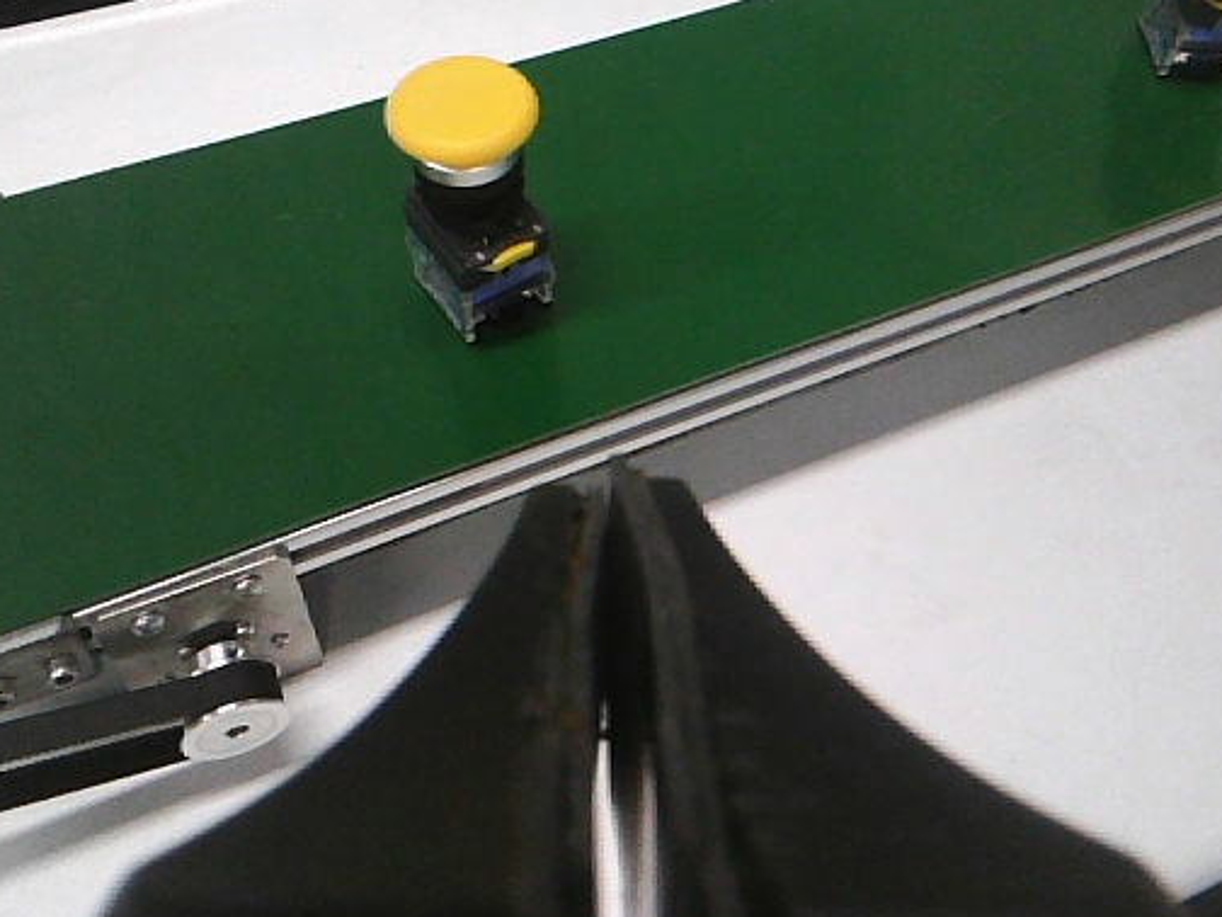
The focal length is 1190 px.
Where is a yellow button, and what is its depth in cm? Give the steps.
Location: (466, 110)
Opposite edges: (386, 112), (537, 112)
Span in pixels = 537 - 386 = 151 px
Physical span: about 3.6 cm
Distance from the camera = focal length * physical span / span in pixels = 1190 * 3.6 / 151 = 28.4 cm
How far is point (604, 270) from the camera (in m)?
0.356
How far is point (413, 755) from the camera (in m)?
0.070
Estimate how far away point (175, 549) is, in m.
0.298
